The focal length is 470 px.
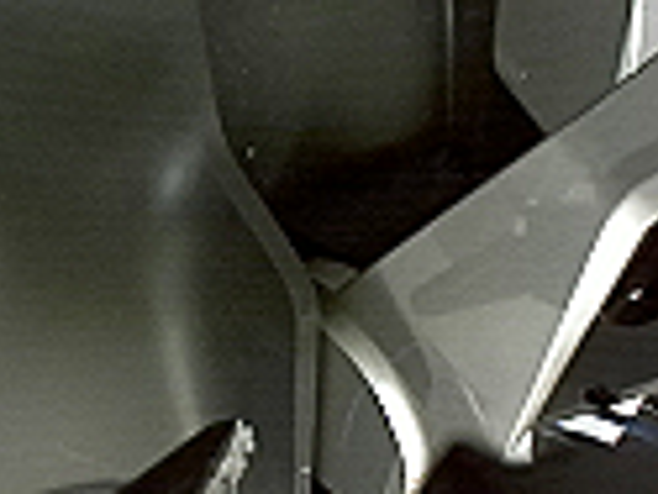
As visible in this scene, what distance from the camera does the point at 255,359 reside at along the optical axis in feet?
0.59

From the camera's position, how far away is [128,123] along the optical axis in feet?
0.48

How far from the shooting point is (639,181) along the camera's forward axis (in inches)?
4.46

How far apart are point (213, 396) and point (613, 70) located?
0.44 metres

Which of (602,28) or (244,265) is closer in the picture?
(244,265)

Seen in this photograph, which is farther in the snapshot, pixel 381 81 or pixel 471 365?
pixel 381 81

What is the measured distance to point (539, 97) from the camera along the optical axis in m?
0.34

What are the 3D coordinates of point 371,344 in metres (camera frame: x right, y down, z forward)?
(0.015, 0.036, 0.174)

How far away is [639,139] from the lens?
0.11 metres

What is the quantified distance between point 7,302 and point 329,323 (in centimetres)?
10.6

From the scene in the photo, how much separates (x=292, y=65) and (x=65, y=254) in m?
0.13

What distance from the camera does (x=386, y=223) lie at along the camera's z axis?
226mm

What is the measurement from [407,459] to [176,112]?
5.80 inches

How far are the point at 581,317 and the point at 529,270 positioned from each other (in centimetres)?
1.9

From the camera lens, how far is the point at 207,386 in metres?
0.19

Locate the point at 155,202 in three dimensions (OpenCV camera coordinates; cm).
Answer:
(-6.0, -1.5, 15.9)

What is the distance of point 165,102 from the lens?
0.504 ft

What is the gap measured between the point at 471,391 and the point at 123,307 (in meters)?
0.12

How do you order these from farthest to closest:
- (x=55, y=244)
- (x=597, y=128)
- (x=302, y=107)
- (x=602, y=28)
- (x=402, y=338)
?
1. (x=602, y=28)
2. (x=302, y=107)
3. (x=402, y=338)
4. (x=55, y=244)
5. (x=597, y=128)

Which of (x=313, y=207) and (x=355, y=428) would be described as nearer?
(x=355, y=428)

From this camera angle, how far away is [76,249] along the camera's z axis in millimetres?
147

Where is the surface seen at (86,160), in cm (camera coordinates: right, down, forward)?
(-7.5, -2.7, 14.2)

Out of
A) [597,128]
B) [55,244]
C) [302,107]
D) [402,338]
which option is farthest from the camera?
[302,107]
